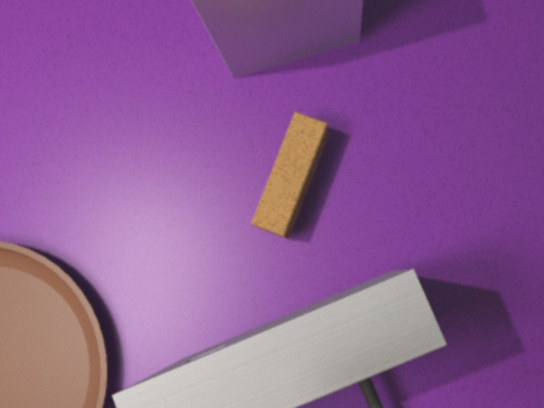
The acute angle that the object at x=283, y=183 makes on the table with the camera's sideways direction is 68°.
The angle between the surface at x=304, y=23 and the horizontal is 90°.
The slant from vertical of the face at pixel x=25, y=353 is 90°.
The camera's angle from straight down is 11°.
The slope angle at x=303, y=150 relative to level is 0°.
